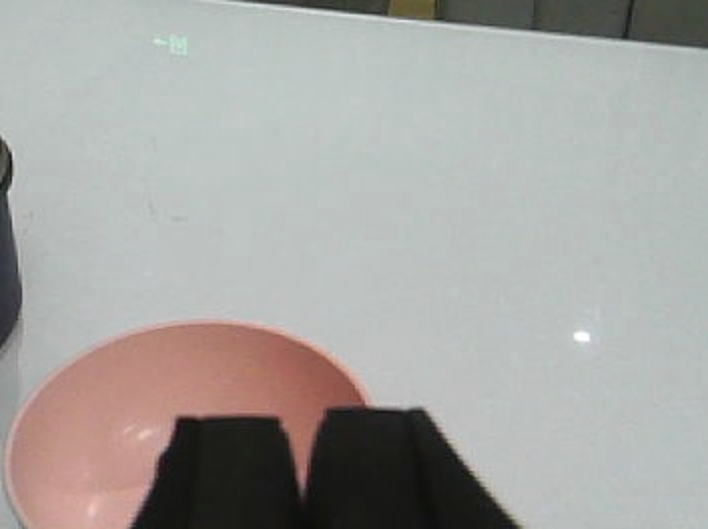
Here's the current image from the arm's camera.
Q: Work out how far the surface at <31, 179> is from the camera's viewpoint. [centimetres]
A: 62 cm.
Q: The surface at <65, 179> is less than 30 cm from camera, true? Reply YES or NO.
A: NO.
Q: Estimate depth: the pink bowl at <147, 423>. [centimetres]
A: 40 cm.
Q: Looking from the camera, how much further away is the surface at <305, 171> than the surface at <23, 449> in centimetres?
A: 30 cm.
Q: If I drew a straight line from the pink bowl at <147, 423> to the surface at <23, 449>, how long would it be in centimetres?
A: 6 cm.
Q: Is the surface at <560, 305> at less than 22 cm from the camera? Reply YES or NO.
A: NO.
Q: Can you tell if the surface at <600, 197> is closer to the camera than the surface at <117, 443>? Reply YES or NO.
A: NO.
